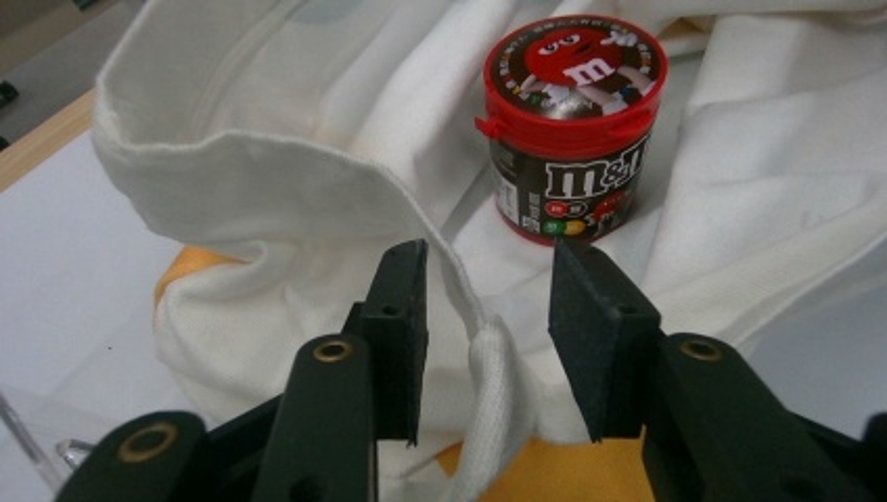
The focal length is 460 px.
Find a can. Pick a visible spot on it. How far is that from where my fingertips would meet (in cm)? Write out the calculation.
Where the fingertips would meet: pixel (483, 280), depth ≈ 11.4 cm
Can: pixel (578, 67), depth ≈ 15.6 cm
Forward = object depth - fingertip depth = 15.6 - 11.4 = 4.2 cm
Right of the fingertips ≈ 3.7 cm
Down from the fingertips ≈ -7.0 cm
Distance = √(forward² + right² + down²) = √(4.2² + 3.7² + (-7.0)²) = 9.0 cm
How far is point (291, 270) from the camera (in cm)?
14.3
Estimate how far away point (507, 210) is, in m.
0.20
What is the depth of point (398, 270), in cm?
8.9
